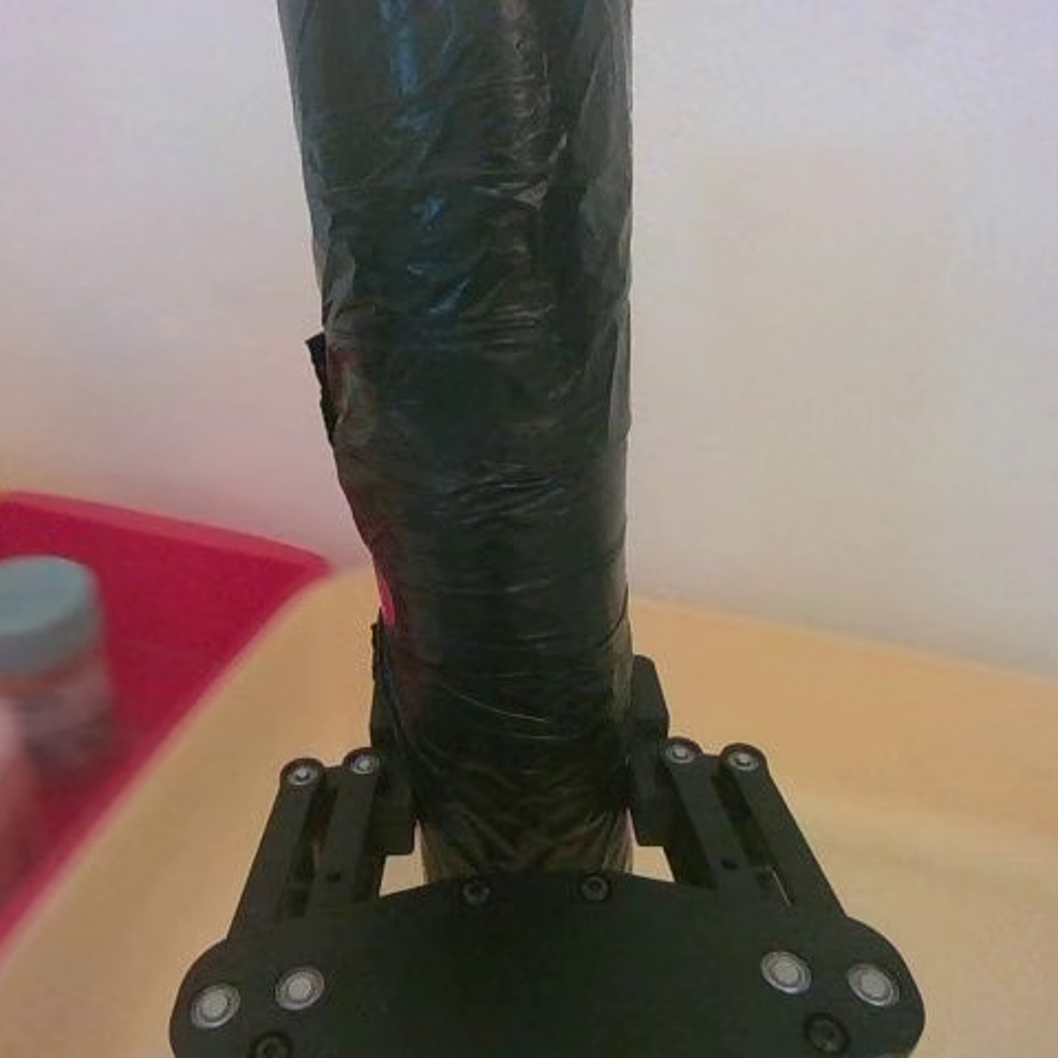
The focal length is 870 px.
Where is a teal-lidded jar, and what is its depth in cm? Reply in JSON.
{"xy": [25, 622], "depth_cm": 30.2}
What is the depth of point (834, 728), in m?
0.346
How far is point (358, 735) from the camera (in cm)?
37.6
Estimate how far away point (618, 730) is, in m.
0.150
